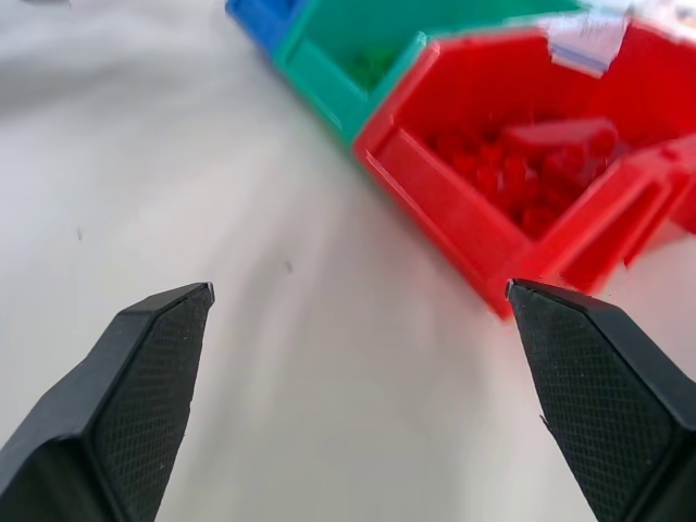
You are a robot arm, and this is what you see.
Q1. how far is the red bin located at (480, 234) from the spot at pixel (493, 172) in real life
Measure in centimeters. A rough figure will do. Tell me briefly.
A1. It's about 4 cm.

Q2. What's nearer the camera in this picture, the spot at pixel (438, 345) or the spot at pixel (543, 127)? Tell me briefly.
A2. The spot at pixel (438, 345).

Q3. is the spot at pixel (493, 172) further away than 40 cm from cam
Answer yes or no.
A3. No.

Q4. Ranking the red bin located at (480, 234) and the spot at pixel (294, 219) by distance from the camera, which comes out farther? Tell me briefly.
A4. The spot at pixel (294, 219).

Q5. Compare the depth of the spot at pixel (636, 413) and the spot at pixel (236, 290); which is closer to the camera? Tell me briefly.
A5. The spot at pixel (636, 413) is closest.

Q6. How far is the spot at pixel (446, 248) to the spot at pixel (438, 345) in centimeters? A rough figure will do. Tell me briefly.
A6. About 4 cm, straight-line.

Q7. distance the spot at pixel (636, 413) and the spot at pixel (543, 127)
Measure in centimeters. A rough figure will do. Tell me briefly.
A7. Estimated: 20 cm.

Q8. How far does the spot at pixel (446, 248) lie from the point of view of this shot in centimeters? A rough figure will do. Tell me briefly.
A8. About 20 cm from the camera.

